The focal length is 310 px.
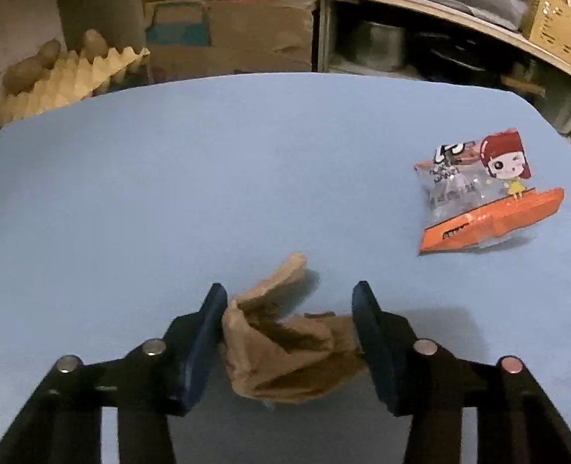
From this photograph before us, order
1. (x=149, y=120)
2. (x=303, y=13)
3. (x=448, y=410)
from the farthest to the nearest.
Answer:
(x=303, y=13) → (x=149, y=120) → (x=448, y=410)

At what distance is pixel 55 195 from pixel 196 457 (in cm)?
19.0

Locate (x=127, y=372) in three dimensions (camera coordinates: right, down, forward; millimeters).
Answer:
(-41, 37, 67)

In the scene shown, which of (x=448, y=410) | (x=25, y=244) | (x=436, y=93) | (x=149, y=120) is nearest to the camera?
(x=448, y=410)

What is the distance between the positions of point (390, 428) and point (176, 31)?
0.652m

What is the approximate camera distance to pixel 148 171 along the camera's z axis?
7.44 inches

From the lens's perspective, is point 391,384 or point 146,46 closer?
point 391,384

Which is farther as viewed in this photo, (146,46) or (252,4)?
(146,46)

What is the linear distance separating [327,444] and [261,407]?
31 millimetres

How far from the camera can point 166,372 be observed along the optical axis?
0.231 feet

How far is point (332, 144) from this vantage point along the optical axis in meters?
0.209

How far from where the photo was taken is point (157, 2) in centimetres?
44.6

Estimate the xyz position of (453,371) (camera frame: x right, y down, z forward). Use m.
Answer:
(0.043, 0.037, 0.065)

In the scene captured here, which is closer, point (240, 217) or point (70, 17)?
point (240, 217)

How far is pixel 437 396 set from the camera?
5.8cm

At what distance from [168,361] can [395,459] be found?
0.098 m

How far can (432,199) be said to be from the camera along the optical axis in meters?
0.154

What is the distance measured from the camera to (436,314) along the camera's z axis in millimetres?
134

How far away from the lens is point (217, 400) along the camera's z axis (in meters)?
0.111

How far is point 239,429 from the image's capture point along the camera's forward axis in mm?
104

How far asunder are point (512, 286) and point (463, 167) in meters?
0.076

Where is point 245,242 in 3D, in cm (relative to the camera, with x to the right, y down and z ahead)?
(-2.1, 0.6, 15.8)

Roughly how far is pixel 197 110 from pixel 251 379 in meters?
0.210
